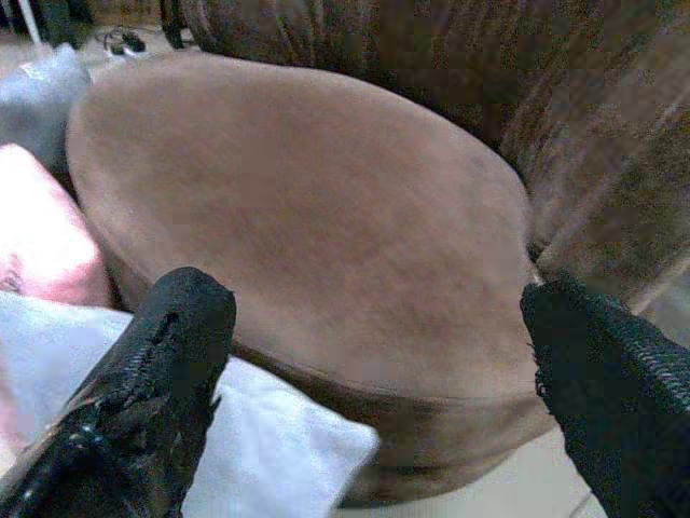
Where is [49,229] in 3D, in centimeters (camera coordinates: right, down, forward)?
(-28.1, -2.5, 41.2)

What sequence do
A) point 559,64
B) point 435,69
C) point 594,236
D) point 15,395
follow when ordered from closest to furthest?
point 15,395 → point 594,236 → point 559,64 → point 435,69

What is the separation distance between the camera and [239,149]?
0.46 meters

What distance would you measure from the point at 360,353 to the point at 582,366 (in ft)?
0.83

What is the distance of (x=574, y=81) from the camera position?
0.47 m

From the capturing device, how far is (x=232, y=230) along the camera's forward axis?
37.7 centimetres

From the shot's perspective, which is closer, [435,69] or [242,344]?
[242,344]

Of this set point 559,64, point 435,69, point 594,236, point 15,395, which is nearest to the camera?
point 15,395

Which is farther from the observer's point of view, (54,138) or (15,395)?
(54,138)

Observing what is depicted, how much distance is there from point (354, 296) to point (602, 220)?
21.0 cm

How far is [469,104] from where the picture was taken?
2.114ft

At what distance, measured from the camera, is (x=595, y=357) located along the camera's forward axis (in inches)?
2.98

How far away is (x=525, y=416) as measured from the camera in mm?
383

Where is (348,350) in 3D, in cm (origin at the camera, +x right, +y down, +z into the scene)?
(0.2, 7.0, 32.7)

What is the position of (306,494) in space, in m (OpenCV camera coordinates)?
(-0.022, 0.134, 0.245)

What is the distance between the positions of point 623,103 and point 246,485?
0.40 m

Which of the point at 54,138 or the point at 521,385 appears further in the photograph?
the point at 54,138

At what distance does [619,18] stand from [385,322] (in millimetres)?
397

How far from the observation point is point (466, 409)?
343mm

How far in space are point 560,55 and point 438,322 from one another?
0.39 metres

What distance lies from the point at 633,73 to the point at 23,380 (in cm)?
52.1

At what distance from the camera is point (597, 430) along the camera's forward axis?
7.5 cm

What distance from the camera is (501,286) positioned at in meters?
0.39
